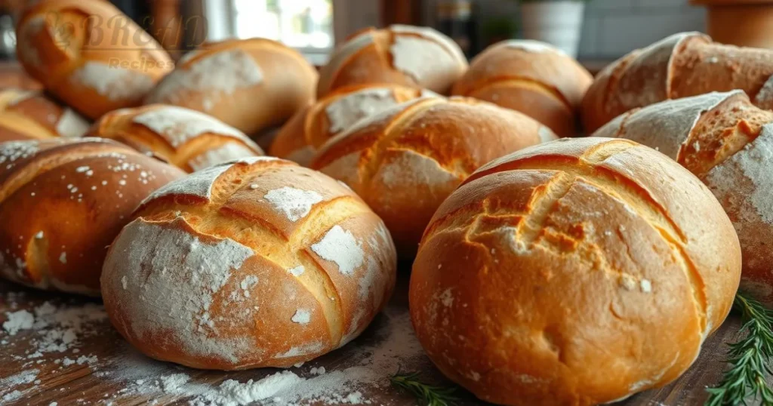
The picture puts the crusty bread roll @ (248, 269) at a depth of 36.9 cm.
